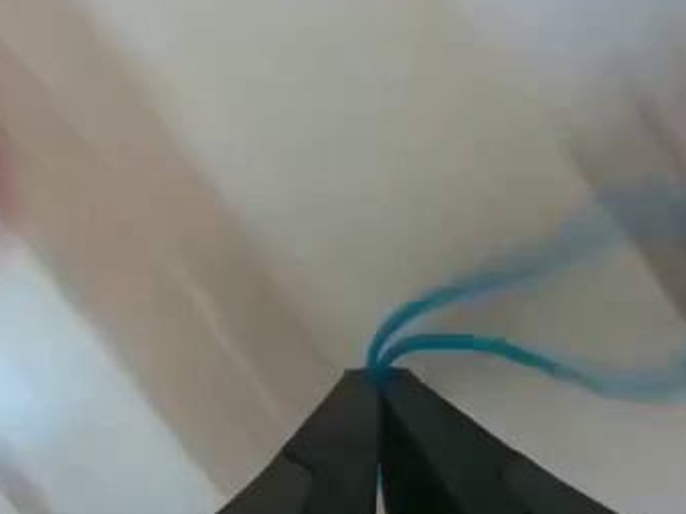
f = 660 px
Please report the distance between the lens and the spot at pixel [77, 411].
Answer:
132 millimeters
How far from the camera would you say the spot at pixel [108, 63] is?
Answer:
116 millimeters
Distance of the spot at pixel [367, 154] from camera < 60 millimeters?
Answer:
no
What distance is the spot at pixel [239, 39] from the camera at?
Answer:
112 millimeters
